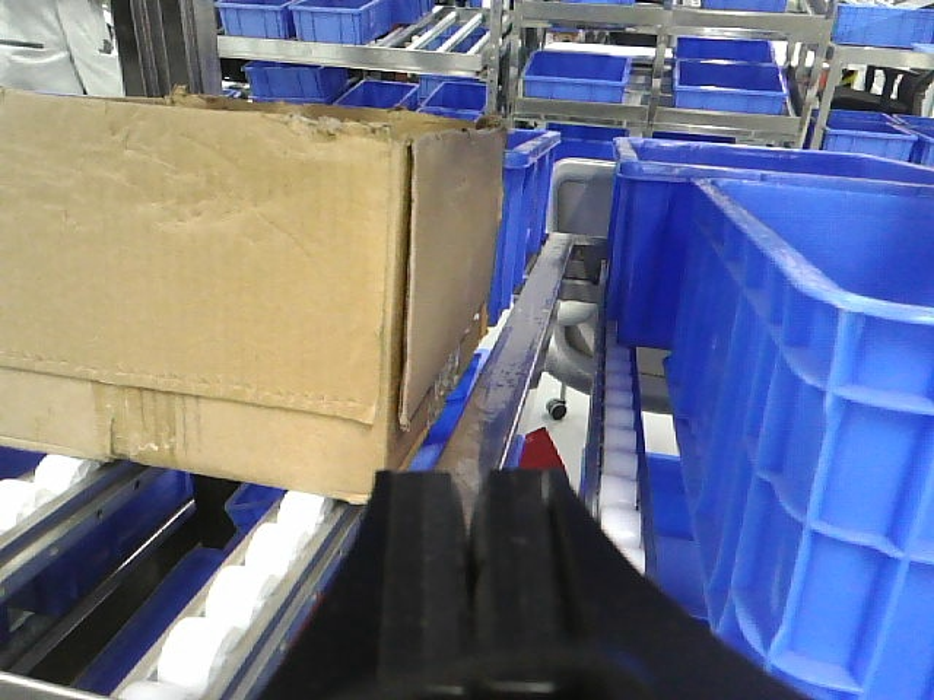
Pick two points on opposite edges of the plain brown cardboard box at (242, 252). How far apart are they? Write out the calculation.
Real size: about 19.6 cm
Opposite edges: (226, 475), (253, 109)
Size in the image = sqrt((253 - 226)^2 + (475 - 109)^2) = 367 px
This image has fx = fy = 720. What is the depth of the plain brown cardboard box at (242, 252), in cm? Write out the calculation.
Depth = focal length * real size / size in the image = 720 * 19.6 / 367 = 38.5 cm
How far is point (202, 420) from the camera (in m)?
0.39
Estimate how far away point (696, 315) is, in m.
0.52
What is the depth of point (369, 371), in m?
0.36
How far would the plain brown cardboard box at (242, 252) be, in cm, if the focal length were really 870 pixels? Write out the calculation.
Depth = focal length * real size / size in the image = 870 * 19.6 / 367 = 46.5 cm
